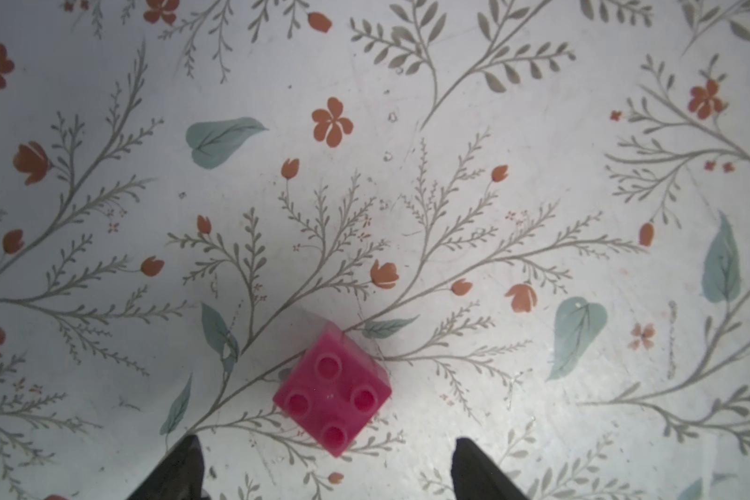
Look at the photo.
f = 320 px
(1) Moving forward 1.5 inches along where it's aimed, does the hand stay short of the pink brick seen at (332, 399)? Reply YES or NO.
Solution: NO
